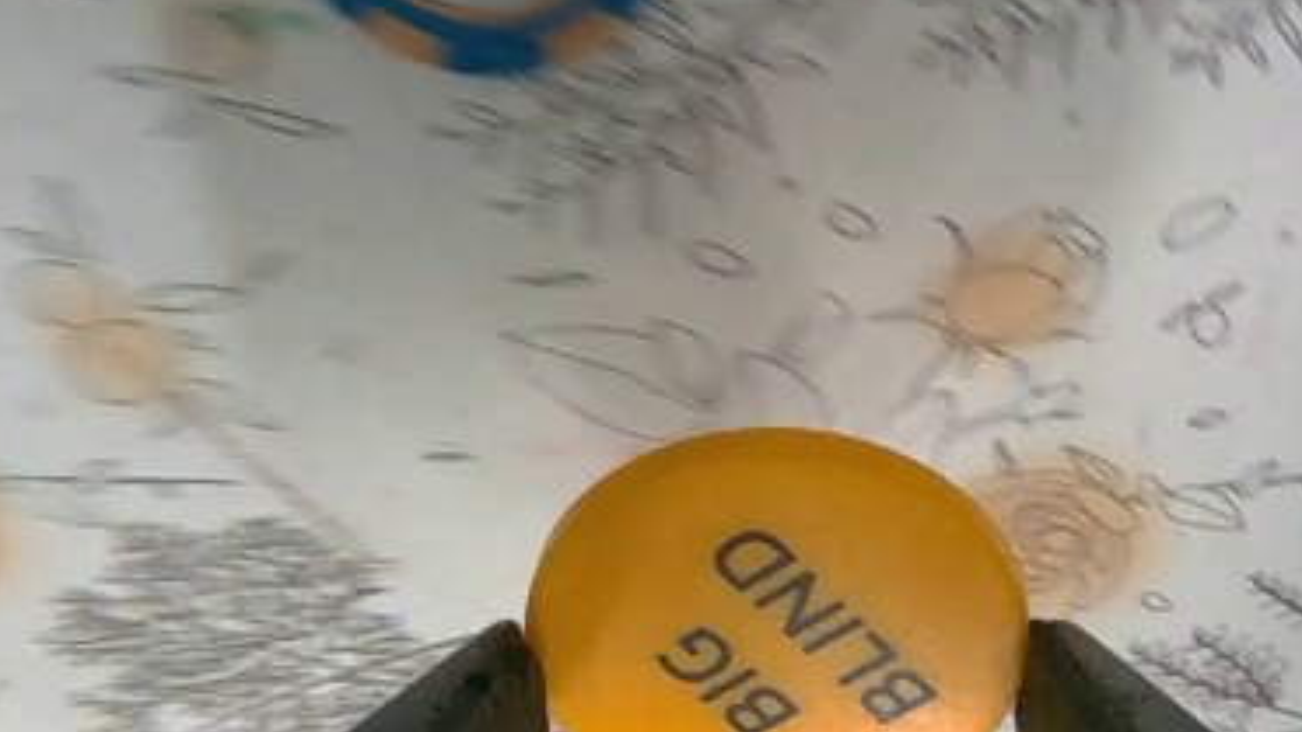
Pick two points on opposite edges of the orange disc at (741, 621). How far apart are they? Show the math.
Physical size ≈ 4.7 cm
Opposite edges: (526, 621), (1027, 621)
Apparent size = 1027 - 526 = 501 px
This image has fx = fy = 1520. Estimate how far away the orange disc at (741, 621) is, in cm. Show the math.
Distance = focal length · physical size / apparent size = 1520 · 4.7 / 501 = 14.3 cm
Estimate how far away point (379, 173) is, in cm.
16.4
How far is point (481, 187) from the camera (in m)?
0.166
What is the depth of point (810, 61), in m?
0.159
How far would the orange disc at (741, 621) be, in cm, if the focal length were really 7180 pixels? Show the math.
Distance = focal length · physical size / apparent size = 7180 · 4.7 / 501 = 67.4 cm
